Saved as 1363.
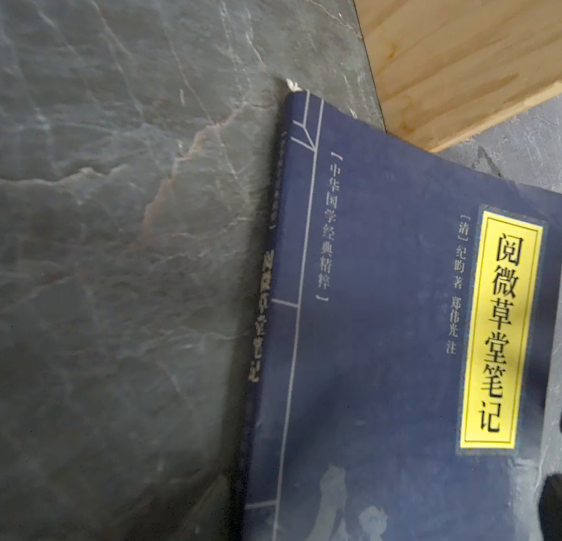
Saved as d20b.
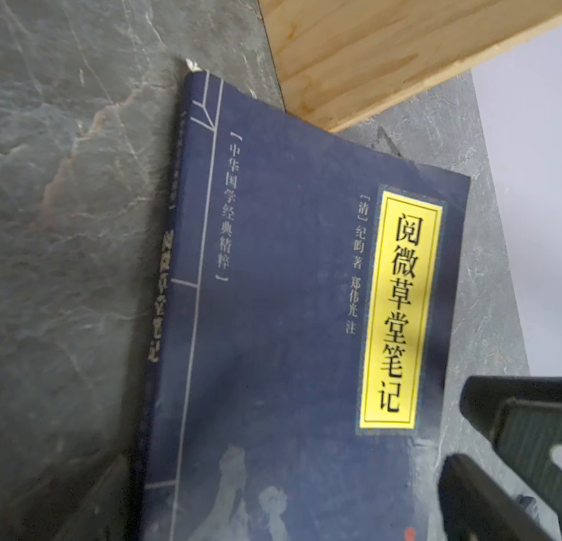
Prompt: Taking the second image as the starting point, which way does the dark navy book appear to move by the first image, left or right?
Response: right

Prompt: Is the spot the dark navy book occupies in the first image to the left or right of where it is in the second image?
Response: right

